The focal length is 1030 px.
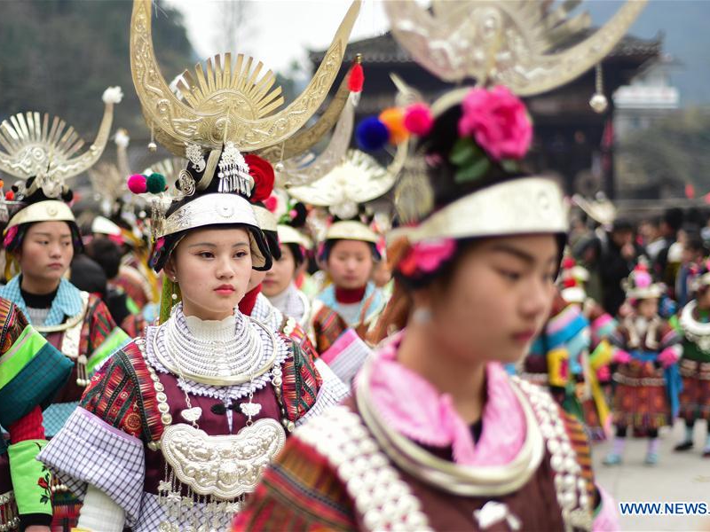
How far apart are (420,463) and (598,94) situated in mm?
1716

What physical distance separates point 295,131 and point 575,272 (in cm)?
746

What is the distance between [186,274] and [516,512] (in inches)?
74.0

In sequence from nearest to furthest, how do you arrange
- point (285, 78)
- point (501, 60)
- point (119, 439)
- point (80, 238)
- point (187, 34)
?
point (501, 60), point (119, 439), point (285, 78), point (80, 238), point (187, 34)

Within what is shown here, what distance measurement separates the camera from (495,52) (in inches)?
91.9

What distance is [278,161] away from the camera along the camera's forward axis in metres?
4.63

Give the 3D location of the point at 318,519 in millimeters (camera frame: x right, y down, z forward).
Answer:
(-80, 553, 2247)

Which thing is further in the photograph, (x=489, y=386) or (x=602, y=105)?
(x=602, y=105)

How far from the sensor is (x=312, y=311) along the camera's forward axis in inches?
266

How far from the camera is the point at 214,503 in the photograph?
3561 mm

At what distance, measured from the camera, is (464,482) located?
7.26 feet

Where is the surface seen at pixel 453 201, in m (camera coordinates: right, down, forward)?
(0.21, -0.14, 2.23)

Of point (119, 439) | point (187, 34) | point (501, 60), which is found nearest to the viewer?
point (501, 60)

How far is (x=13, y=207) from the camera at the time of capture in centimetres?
607

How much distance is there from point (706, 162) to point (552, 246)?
167ft

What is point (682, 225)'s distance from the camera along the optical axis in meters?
19.0

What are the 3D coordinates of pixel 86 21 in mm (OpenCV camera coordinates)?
(-7599, -6921, 29161)

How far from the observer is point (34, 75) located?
84.2 ft

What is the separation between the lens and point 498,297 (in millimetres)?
2208

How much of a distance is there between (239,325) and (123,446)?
2.30 ft

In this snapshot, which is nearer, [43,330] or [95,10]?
[43,330]

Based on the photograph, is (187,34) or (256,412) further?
(187,34)

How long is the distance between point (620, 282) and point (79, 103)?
17193 mm
